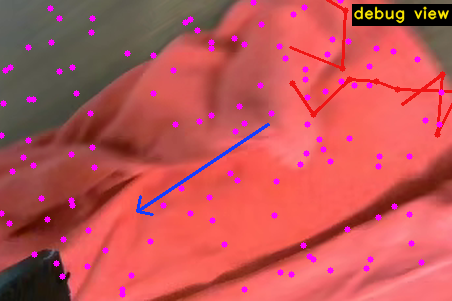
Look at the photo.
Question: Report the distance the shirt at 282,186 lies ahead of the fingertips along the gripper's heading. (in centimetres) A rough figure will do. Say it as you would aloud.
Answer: sixteen centimetres

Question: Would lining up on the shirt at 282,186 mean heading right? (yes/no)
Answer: yes

